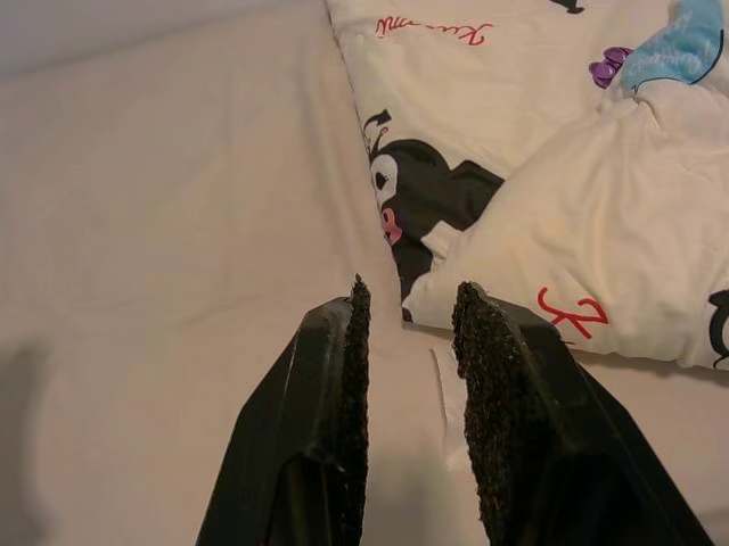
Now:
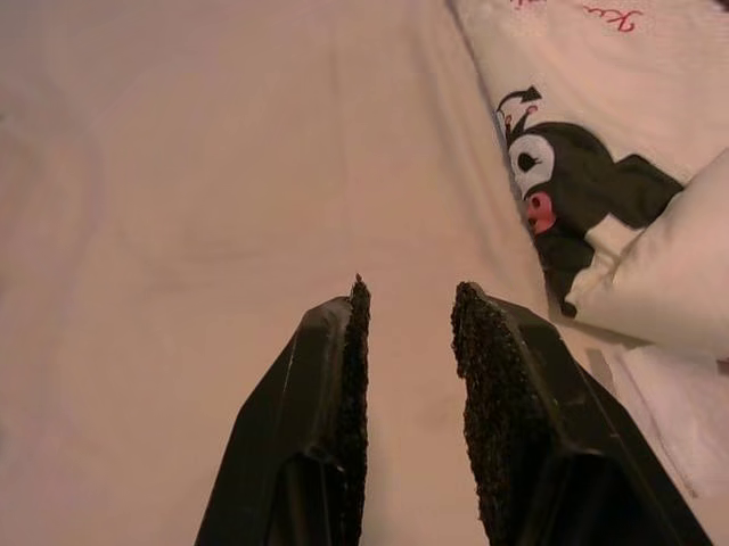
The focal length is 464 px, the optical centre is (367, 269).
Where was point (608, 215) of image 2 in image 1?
[440, 221]
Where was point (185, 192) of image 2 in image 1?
[92, 250]
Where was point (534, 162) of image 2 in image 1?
[385, 179]
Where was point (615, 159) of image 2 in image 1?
[451, 168]
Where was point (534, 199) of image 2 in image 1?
[384, 214]
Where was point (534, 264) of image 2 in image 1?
[391, 275]
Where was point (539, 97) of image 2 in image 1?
[389, 118]
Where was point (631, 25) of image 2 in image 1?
[481, 38]
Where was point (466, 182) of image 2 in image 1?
[336, 206]
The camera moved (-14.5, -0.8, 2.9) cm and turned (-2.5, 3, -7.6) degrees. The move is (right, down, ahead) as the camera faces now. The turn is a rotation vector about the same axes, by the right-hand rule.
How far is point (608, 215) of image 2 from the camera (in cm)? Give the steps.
Match in image 1: (440, 221)
Lens distortion: small
Corrected for the turn = (440, 221) rotated by (2.5, -3, 7.6) degrees = (423, 209)
Shift in x = 423 − 608 = -185 px
Pixels from centre = 423 − 367 = 56 px
Depth = (focal length × move right − pixels from centre × move ahead) / shift = (464 × (-14.5) − 56 × 2.9) / (-185) = (-6728 − 162.4) / (-185) = -6890.4 / (-185) = 37.2 cm
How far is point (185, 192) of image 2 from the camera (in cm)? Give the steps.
Match in image 1: (92, 250)
Lens distortion: small
Corrected for the turn = (92, 250) rotated by (2.5, -3, 7.6) degrees = (63, 189)
Shift in x = 63 − 185 = -122 px
Pixels from centre = 63 − 367 = -304 px
Depth = (focal length × move right − pixels from centre × move ahead) / shift = (464 × (-14.5) − (-304) × 2.9) / (-122) = (-6728 − (-881.6)) / (-122) = -5846.4 / (-122) = 47.9 cm
